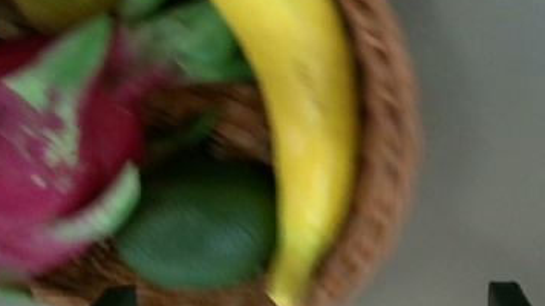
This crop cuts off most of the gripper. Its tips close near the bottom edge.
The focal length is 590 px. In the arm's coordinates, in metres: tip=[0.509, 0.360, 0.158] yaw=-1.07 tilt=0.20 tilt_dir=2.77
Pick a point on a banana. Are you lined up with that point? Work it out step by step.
Banana: pixel (280, 61)
Spot straight below the gripper: (361, 158)
Error right in the picture ≈ -0.029 m
Error up in the picture ≈ 0.047 m
Picture right, in the arm's axes = (cos(yaw), sin(yaw)) = (cos(-1.07), sin(-1.07)) = (0.480, -0.877)
Picture up, in the arm's axes = (-sin(yaw), cos(yaw)) = (0.877, 0.480)
Move = error right × picture right + error up × picture up = -0.029 × (0.480, -0.877) + 0.047 × (0.877, 0.480) = (0.027, 0.048) m
Target = tip + move = (0.509, 0.360) + (0.027, 0.048) = (0.536, 0.408) m
Distance to move = √(0.027² + 0.048²) = 0.055 m
Lined up (within 0.02 m)? 0.055 ≥ 0.02, so no
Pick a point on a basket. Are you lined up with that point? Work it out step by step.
Basket: pixel (388, 121)
Spot straight below the gripper: (361, 158)
Error right in the picture ≈ 0.013 m
Error up in the picture ≈ 0.020 m
Picture right, in the arm's axes = (cos(yaw), sin(yaw)) = (cos(-1.07), sin(-1.07)) = (0.480, -0.877)
Picture up, in the arm's axes = (-sin(yaw), cos(yaw)) = (0.877, 0.480)
Move = error right × picture right + error up × picture up = 0.013 × (0.480, -0.877) + 0.020 × (0.877, 0.480) = (0.024, -0.002) m
Target = tip + move = (0.509, 0.360) + (0.024, -0.002) = (0.533, 0.358) m
Distance to move = √(0.024² + (-0.002)²) = 0.024 m
Lined up (within 0.02 m)? 0.024 ≥ 0.02, so no
